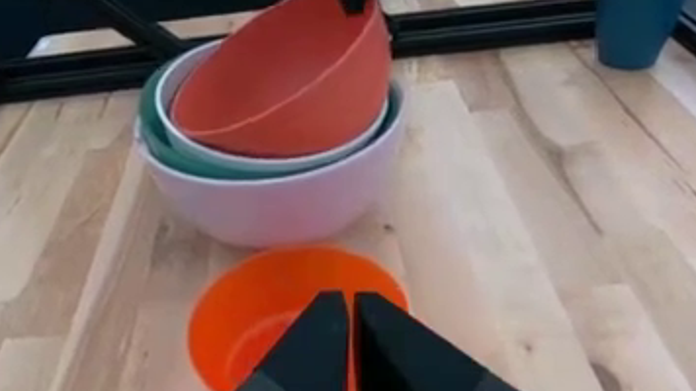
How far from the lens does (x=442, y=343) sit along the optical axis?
85 mm

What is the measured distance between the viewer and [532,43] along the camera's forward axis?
687mm

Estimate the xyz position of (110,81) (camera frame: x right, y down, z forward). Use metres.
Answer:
(-0.259, -0.124, 0.667)

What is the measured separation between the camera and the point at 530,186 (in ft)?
1.608

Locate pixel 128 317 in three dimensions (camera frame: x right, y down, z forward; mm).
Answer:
(-144, 80, 402)

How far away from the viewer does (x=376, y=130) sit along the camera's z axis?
39.7 centimetres

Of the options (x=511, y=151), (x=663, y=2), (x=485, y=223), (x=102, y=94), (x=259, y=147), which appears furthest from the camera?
(x=102, y=94)

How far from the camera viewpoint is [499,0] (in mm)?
774

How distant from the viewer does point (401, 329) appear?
0.290 ft

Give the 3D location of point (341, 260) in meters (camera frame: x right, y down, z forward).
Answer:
(-0.005, 0.040, 0.382)

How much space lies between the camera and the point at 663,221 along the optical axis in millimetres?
452

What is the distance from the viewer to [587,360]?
0.361 m

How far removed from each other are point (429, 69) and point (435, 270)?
0.294 meters

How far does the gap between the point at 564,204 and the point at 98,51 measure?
52.2 centimetres

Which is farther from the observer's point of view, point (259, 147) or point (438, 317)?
point (438, 317)

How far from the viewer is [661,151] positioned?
518 millimetres

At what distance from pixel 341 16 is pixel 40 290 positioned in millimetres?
281

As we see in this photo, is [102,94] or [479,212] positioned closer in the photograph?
[479,212]

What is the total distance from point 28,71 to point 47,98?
2.21 inches

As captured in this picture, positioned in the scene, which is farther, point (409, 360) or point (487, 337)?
point (487, 337)

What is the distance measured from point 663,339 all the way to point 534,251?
0.307 ft

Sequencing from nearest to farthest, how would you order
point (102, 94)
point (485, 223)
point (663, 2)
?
point (485, 223) → point (663, 2) → point (102, 94)

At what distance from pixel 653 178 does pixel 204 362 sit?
35.5 cm
